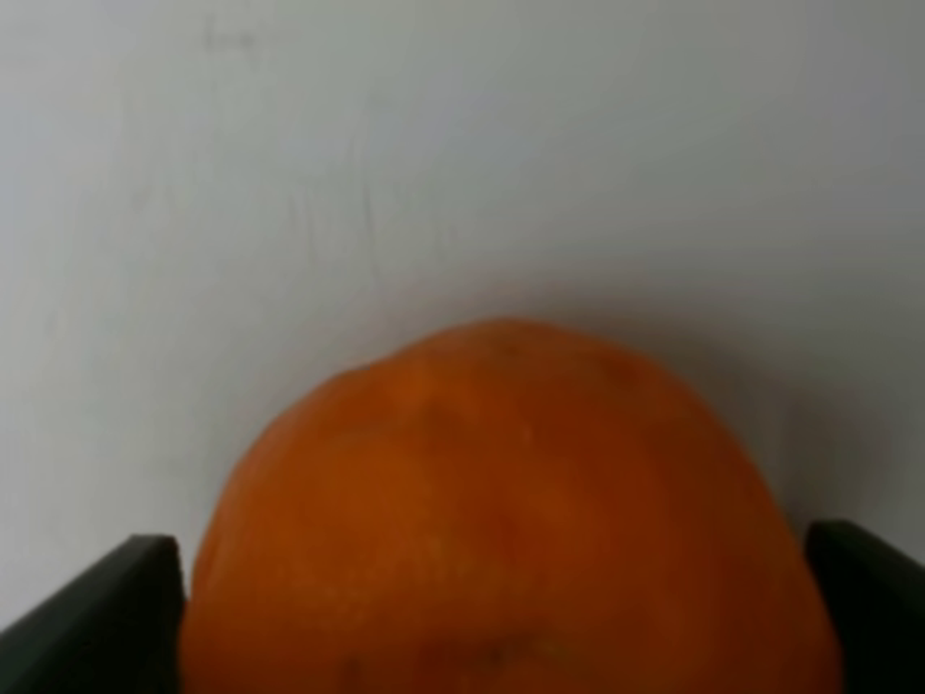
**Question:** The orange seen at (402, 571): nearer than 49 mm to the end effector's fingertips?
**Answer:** yes

